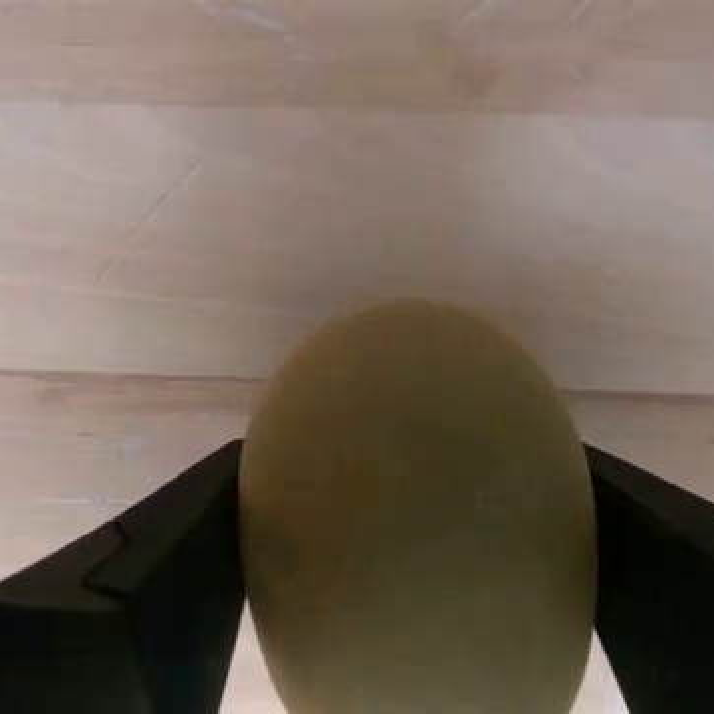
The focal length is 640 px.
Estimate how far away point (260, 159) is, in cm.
10.8
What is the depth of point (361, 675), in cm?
7.5
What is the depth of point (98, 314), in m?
0.117
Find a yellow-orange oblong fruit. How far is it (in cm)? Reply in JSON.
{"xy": [419, 498], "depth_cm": 7.2}
